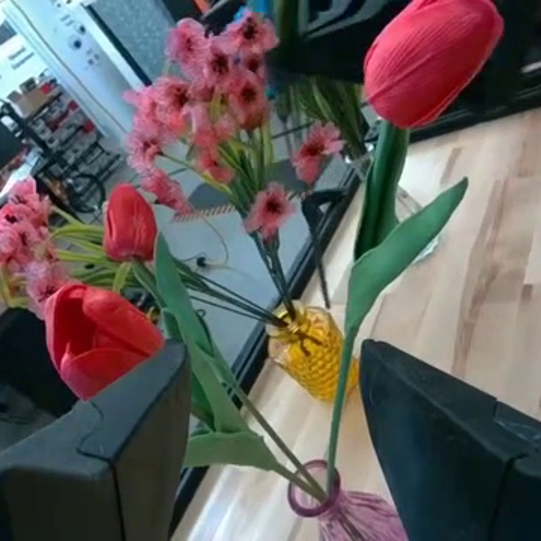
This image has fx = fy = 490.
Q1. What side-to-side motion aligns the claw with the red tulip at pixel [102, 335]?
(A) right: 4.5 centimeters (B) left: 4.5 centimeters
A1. B

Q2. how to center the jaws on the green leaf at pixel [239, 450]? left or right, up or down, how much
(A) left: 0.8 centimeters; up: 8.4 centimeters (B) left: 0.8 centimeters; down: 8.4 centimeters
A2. B

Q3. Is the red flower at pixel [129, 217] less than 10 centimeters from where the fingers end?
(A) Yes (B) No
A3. B

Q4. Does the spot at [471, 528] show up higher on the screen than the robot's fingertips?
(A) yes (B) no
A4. B

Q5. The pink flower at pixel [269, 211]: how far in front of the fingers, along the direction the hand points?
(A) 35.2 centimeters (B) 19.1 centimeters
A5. B

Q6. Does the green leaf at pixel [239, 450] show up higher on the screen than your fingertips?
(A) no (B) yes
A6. A

